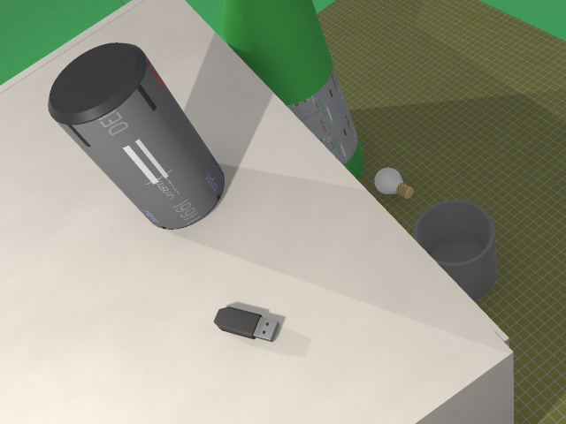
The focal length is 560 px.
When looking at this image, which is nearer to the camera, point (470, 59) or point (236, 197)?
point (236, 197)

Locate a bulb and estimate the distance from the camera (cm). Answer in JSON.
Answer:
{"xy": [392, 183], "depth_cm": 62.1}

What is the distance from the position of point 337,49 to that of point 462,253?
0.386m

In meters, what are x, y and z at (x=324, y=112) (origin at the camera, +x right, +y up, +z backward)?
(0.042, 0.101, -0.572)

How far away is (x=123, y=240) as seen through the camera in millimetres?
419

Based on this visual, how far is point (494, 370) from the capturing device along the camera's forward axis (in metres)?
0.290

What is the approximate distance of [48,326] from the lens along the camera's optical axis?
396mm

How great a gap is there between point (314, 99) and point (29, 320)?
0.322 metres

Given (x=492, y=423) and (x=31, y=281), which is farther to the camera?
(x=31, y=281)

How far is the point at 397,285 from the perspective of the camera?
1.071ft

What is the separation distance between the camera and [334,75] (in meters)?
0.568

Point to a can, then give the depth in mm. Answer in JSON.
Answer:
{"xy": [137, 134], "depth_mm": 330}

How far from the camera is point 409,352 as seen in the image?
302 mm

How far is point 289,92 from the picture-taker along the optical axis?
1.767 ft

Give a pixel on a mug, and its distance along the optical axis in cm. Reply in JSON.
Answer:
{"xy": [461, 242], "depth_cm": 57.7}

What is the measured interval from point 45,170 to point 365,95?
42.1 cm

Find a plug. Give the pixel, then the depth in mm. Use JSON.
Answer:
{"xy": [246, 323], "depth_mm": 337}

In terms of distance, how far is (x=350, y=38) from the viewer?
81.9 centimetres

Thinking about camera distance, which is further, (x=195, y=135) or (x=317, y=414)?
(x=195, y=135)

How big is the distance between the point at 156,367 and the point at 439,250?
0.339 metres

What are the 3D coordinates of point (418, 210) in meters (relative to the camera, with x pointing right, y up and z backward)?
(0.150, 0.001, -0.620)
